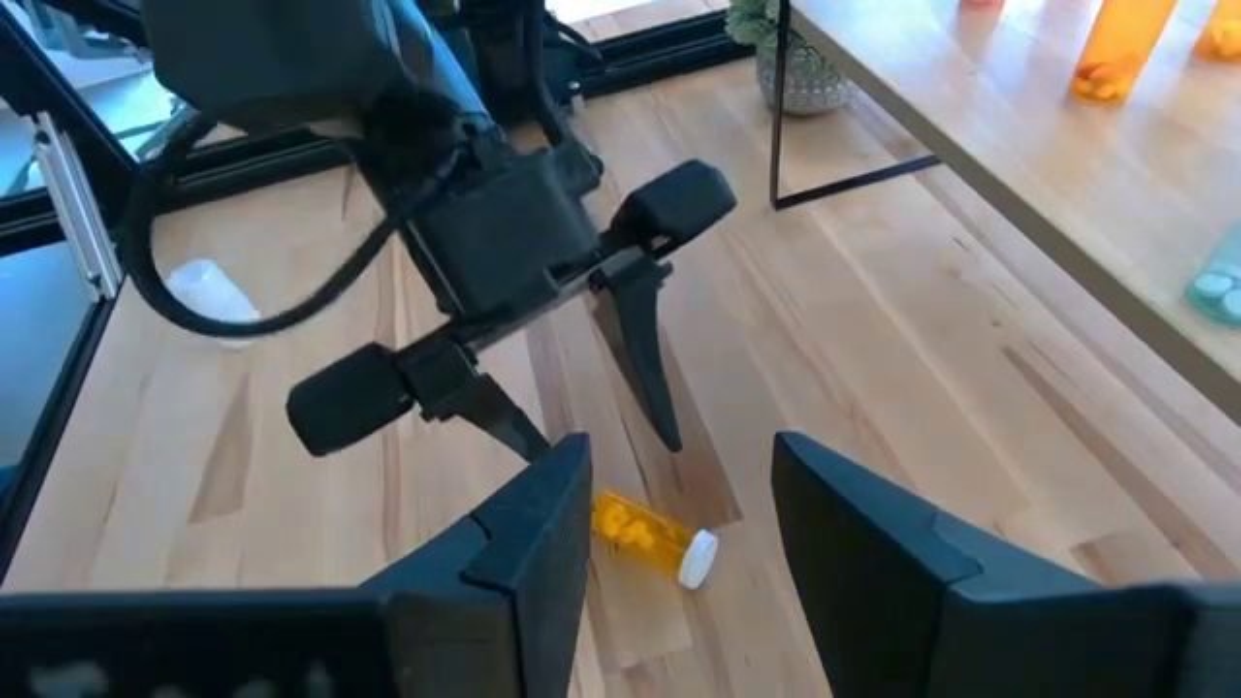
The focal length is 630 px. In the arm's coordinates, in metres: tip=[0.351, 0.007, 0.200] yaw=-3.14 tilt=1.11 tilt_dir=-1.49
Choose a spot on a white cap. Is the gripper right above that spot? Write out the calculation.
White cap: pixel (700, 555)
Going straight down, the gripper lands: below the image
Gap right in the image ~ -0.007 m
Gap up in the image ~ 0.068 m
Image right, in the arm's axes = (cos(yaw), sin(yaw)) = (cos(-3.14), sin(-3.14)) = (-1.000, -0.002)
Image up, in the arm's axes = (-sin(yaw), cos(yaw)) = (0.002, -1.000)
Move = gap right * image right + gap up * image up = -0.007 * (-1.000, -0.002) + 0.068 * (0.002, -1.000) = (0.007, -0.068) m
Goal = tip + move = (0.351, 0.007) + (0.007, -0.068) = (0.358, -0.061) m
Length of the move = sqrt(0.007**2 + (-0.068)**2) = 0.068 m
Lined up (within 0.02 m)? 0.068 >= 0.02, so no
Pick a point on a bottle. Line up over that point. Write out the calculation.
Bottle: pixel (644, 534)
Going straight down, the gripper lands: below the image
Gap right in the image ~ -0.034 m
Gap up in the image ~ 0.082 m
Image right, in the arm's axes = (cos(yaw), sin(yaw)) = (cos(-3.14), sin(-3.14)) = (-1.000, -0.002)
Image up, in the arm's axes = (-sin(yaw), cos(yaw)) = (0.002, -1.000)
Move = gap right * image right + gap up * image up = -0.034 * (-1.000, -0.002) + 0.082 * (0.002, -1.000) = (0.034, -0.082) m
Goal = tip + move = (0.351, 0.007) + (0.034, -0.082) = (0.385, -0.075) m
Length of the move = sqrt(0.034**2 + (-0.082)**2) = 0.089 m
Already lined up (within 0.02 m)? 0.089 >= 0.02, so no
